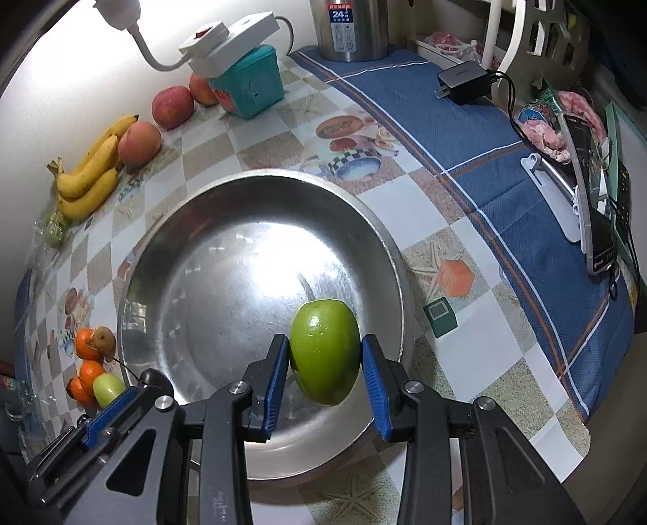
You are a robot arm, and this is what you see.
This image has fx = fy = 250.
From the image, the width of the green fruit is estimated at 3cm.
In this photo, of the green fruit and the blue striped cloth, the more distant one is the blue striped cloth.
